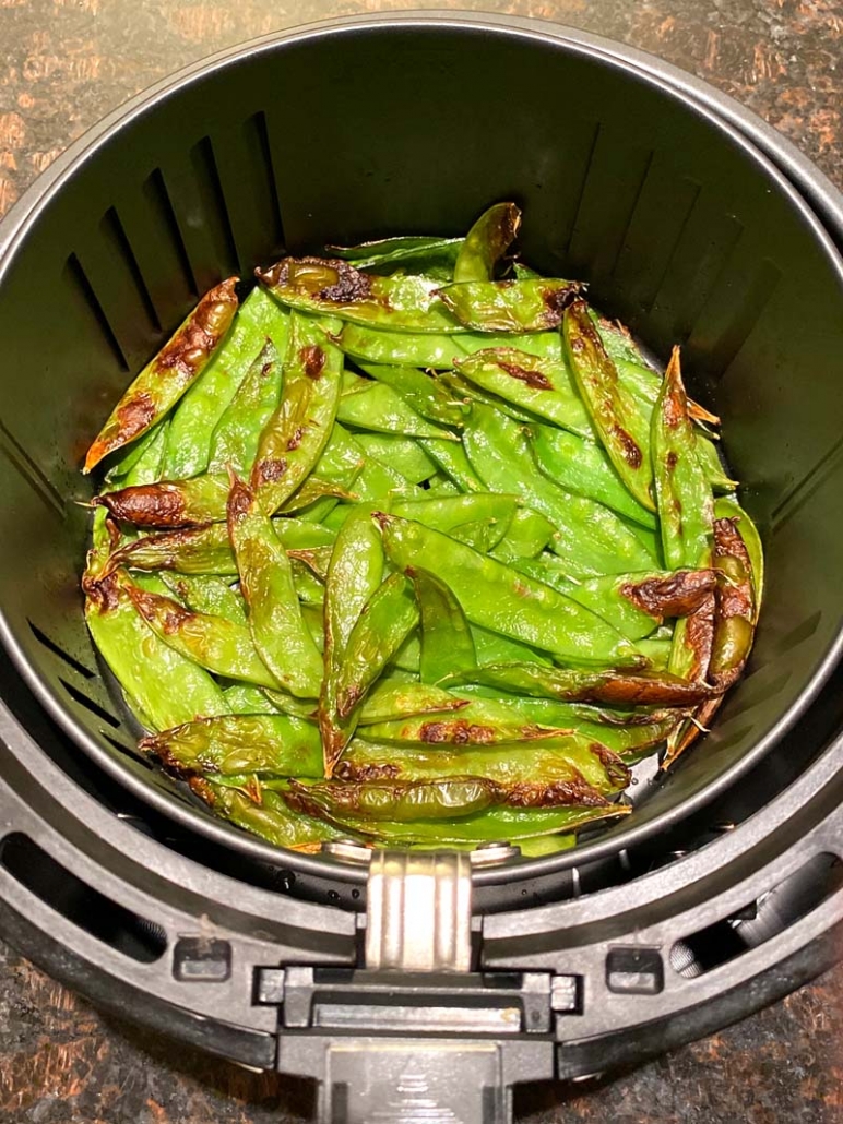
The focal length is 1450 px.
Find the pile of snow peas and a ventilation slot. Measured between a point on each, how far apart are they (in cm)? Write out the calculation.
Pile of snow peas: pixel (414, 551), depth ≈ 39.3 cm
Ventilation slot: pixel (215, 204), depth ≈ 41.6 cm
Difference in the image plane ≈ 11.5 cm
Depth difference = 41.6 - 39.3 = 2.3 cm
Distance = √(difference in the image plane² + depth difference²) = √(11.5² + 2.3²) = 11.7 cm
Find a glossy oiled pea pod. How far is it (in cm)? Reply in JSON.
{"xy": [497, 765], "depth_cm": 38.1}
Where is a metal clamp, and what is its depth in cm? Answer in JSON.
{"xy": [419, 911], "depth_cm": 31.5}
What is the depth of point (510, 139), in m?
0.41
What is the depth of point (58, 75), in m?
0.48
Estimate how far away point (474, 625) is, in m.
0.40
